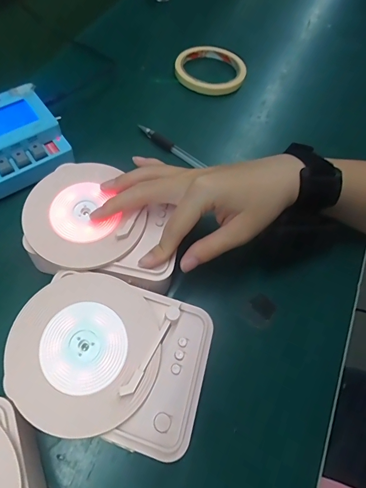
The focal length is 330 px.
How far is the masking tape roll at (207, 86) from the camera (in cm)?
46.2
